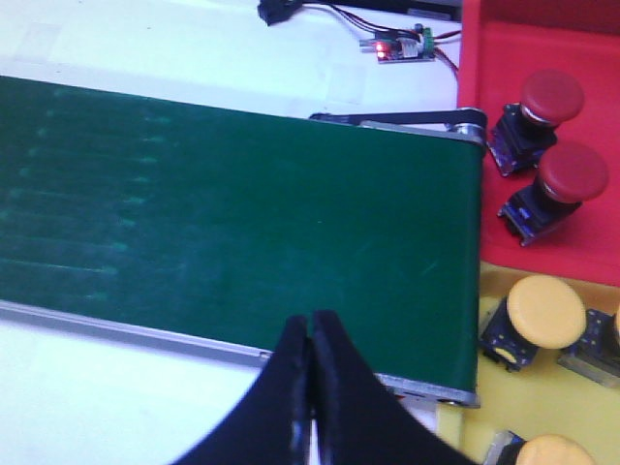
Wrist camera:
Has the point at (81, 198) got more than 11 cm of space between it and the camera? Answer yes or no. Yes
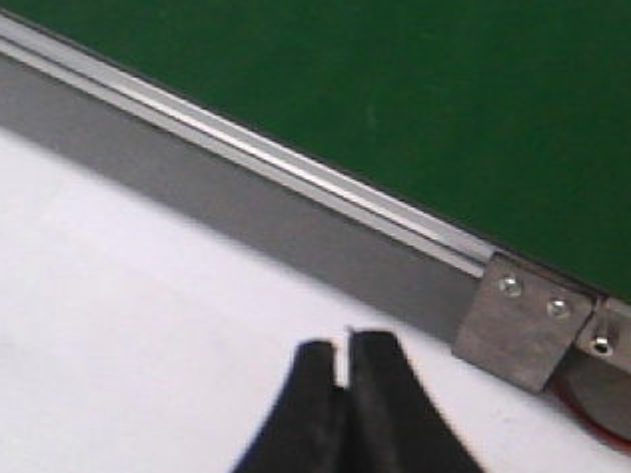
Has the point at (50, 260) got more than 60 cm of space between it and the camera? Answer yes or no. No
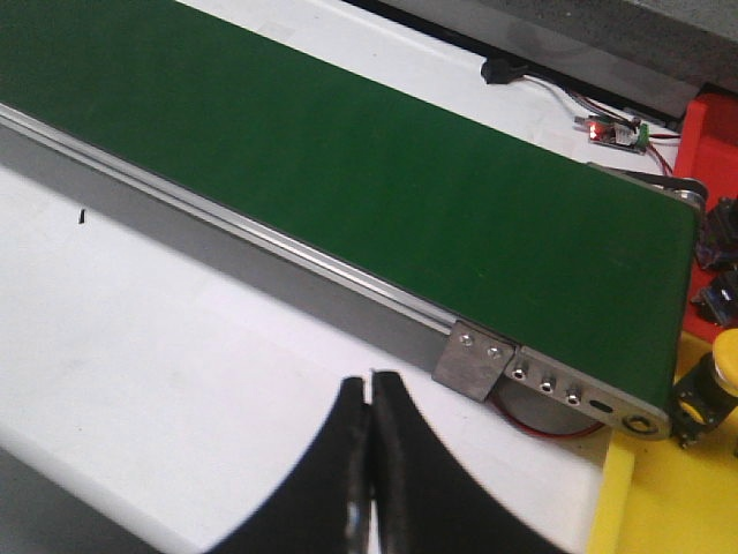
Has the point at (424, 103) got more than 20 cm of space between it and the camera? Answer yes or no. Yes
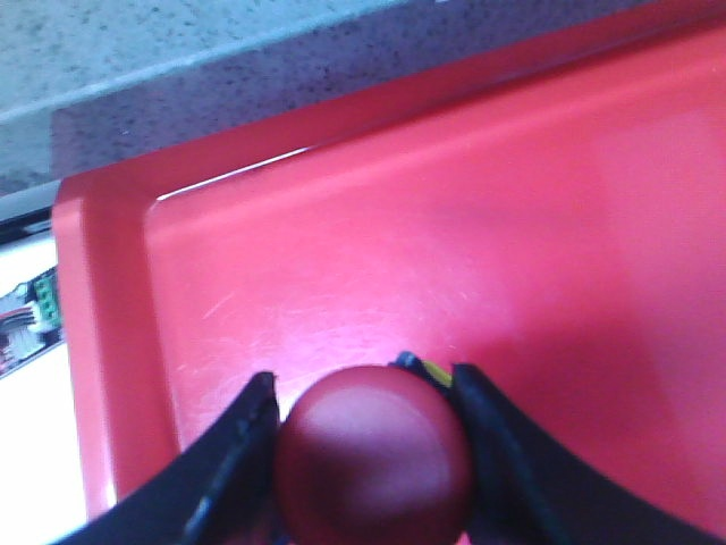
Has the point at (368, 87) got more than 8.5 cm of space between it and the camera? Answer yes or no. Yes
